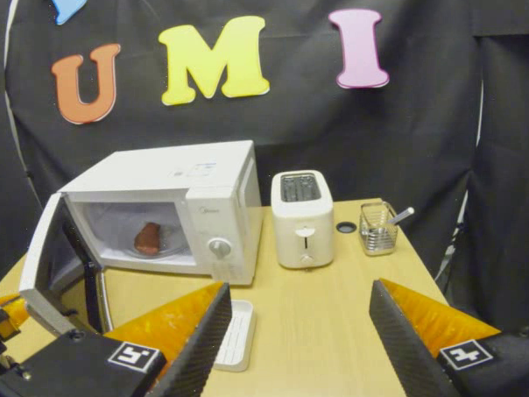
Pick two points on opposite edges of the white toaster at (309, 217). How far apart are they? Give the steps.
Real size ≈ 11.2 cm
Edge pixels: (274, 221), (332, 216)
Size in the image = sqrt((332 - 274)^2 + (221 - 216)^2) = 58 px
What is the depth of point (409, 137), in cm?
85.2
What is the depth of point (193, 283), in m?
0.53
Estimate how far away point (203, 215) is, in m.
0.44
